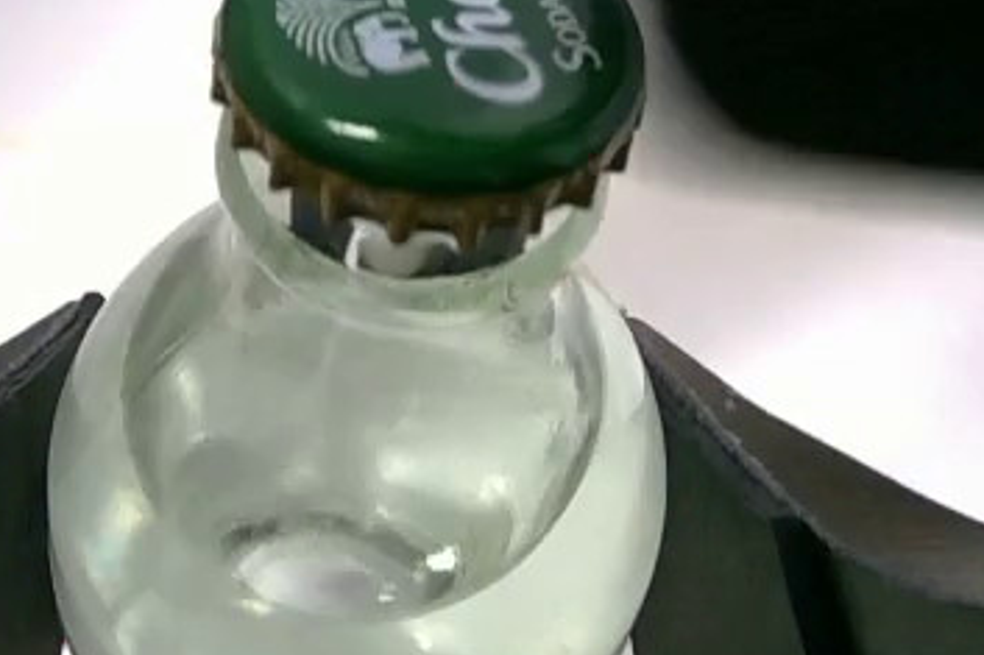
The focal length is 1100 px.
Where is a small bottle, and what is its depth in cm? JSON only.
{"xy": [358, 447], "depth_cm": 9.6}
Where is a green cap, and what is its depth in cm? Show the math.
Location: (430, 59)
Edge pixels: (215, 48), (643, 82)
Apparent span = √((643 - 215)² + (82 - 48)²) = 429 px
Actual span ≈ 3.0 cm
Depth = focal length · actual span / apparent span = 1100 · 3.0 / 429 = 7.7 cm
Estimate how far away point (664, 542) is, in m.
0.11
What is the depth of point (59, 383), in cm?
11.7
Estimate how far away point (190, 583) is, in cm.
10.1
